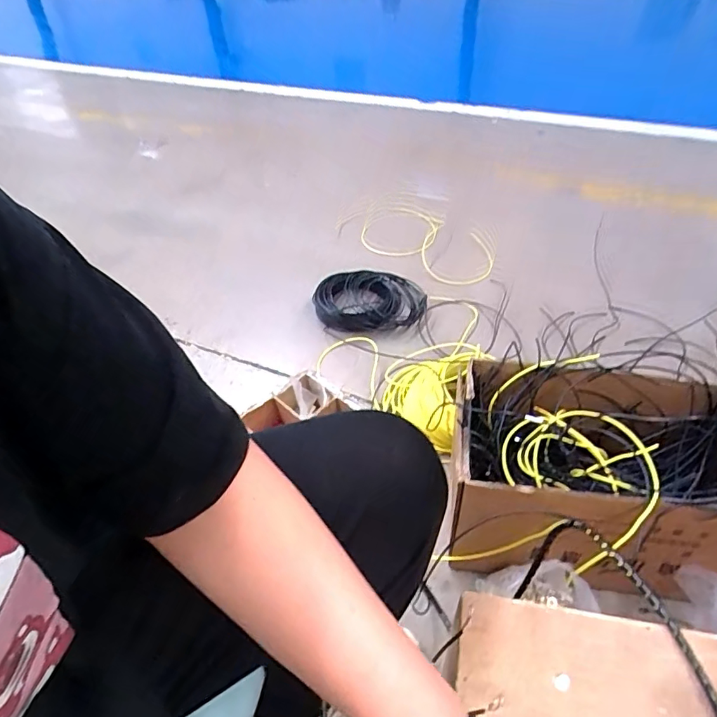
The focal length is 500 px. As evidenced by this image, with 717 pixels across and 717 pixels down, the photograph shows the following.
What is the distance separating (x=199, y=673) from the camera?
37.1 centimetres

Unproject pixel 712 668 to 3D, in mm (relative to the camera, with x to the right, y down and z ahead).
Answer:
(281, 245, 393)

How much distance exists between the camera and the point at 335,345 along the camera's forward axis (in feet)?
3.59

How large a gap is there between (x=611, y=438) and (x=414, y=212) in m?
0.98

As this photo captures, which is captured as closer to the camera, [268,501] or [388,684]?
[388,684]

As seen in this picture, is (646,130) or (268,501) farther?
(646,130)

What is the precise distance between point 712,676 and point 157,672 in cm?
42.6

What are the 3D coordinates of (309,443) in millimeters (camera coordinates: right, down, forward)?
(-39, 68, 399)

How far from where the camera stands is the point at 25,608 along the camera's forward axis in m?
0.21

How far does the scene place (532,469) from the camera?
2.264ft

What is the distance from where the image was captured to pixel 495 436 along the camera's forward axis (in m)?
0.70

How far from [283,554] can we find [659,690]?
1.071 ft

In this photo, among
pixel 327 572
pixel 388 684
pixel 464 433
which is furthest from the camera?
pixel 464 433

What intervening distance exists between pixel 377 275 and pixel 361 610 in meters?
0.99

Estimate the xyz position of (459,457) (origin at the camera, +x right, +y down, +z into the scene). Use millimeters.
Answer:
(125, 121, 611)

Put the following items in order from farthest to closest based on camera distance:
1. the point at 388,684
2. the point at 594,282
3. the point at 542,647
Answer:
1. the point at 594,282
2. the point at 542,647
3. the point at 388,684

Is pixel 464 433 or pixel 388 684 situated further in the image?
pixel 464 433

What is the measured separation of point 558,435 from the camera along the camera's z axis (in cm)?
70.6

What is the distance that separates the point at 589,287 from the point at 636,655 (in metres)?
0.90

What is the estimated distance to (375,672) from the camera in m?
0.26

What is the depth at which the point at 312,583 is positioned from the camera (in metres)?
0.28

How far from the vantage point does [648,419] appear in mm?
702

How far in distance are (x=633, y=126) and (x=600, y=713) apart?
214.2 cm
